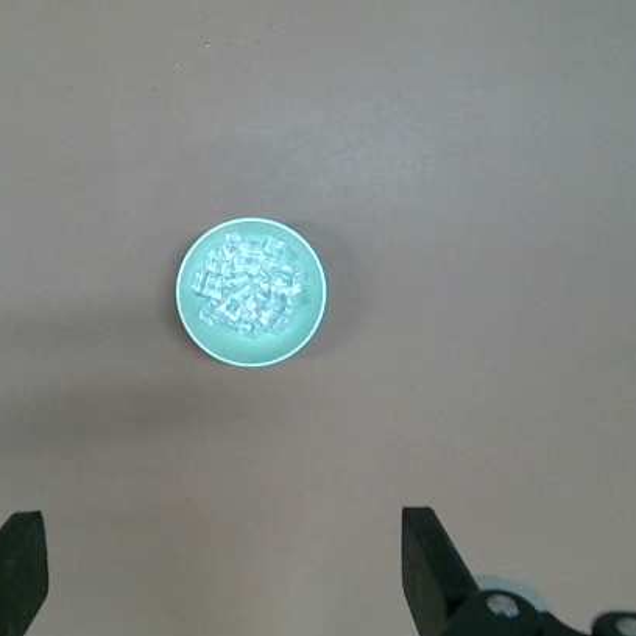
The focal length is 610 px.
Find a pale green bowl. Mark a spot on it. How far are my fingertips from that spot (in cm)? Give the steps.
Where the fingertips would meet: pixel (224, 519), depth ≈ 16.4 cm
Pale green bowl: pixel (231, 348), depth ≈ 57.3 cm
Ahead = object depth − fingertip depth = 57.3 − 16.4 = 40.9 cm
Right of the fingertips ≈ -2.0 cm
Down from the fingertips ≈ -1.4 cm
Distance = √(ahead² + right² + down²) = √(40.9² + (-2.0)² + (-1.4)²) = 41.0 cm
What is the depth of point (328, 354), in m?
0.605
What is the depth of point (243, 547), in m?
0.631
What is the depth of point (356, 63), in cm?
56.8
